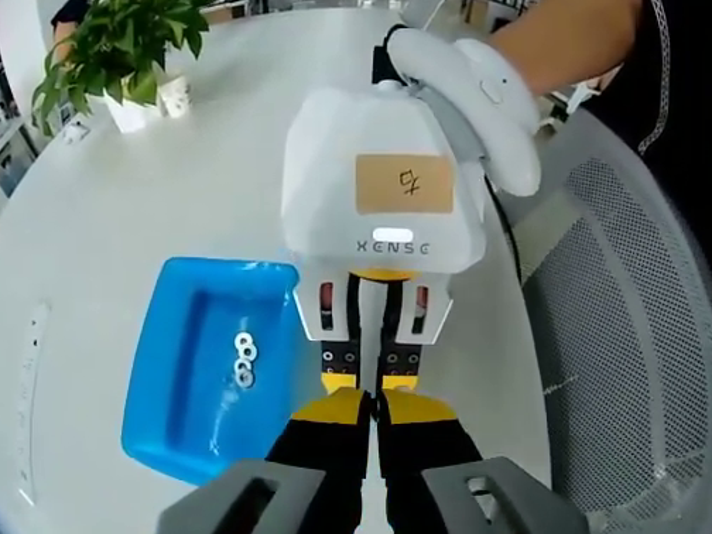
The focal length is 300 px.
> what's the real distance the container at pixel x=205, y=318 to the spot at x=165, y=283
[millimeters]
50 mm
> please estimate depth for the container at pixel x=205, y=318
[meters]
0.243 m
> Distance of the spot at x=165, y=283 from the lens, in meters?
0.212 m
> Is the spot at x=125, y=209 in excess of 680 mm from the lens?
no
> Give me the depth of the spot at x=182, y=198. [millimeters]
326 mm
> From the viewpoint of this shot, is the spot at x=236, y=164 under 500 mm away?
yes
